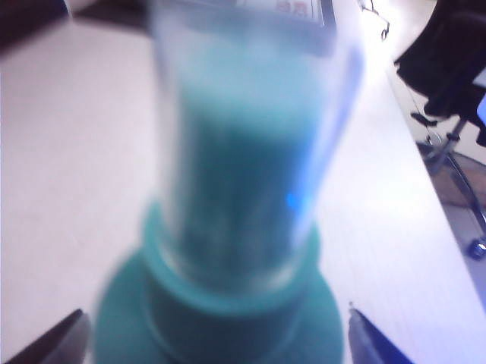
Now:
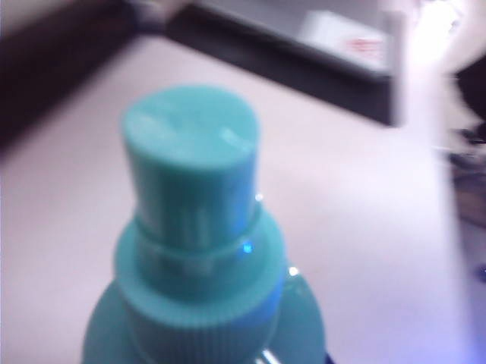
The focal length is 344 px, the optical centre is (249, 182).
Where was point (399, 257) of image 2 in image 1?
[360, 174]
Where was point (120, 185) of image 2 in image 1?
[10, 147]
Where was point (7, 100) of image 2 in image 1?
out of view
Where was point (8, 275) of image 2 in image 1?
out of view
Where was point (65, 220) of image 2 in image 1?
out of view
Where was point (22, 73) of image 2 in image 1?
out of view
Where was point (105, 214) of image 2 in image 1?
out of view
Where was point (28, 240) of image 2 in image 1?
out of view
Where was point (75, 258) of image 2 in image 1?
out of view
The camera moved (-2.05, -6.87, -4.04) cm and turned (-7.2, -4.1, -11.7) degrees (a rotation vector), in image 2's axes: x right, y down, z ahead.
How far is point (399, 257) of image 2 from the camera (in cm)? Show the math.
In image 1: (360, 174)
Lens distortion: small
Corrected for the turn = (360, 174) rotated by (7.2, 4.1, 11.7) degrees = (392, 156)
Parallax in y = 156 - 257 = -101 px
Pixels from centre = 156 - 182 = -26 px
Depth = (focal length * move down - pixels from centre * move ahead) / parallax = (344 * (-6.87) - (-26) * (-4.04)) / (-101) = (-2363.28 - 105.04) / (-101) = -2468.32 / (-101) = 24.4 cm
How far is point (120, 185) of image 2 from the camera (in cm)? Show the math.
In image 1: (10, 147)
Lens distortion: small
Corrected for the turn = (10, 147) rotated by (7.2, 4.1, 11.7) degrees = (54, 60)
Parallax in y = 60 - 185 = -125 px
Pixels from centre = 60 - 182 = -122 px
Depth = (focal length * move down - pixels from centre * move ahead) / parallax = (344 * (-6.87) - (-122) * (-4.04)) / (-125) = (-2363.28 - 492.88) / (-125) = -2856.16 / (-125) = 22.8 cm
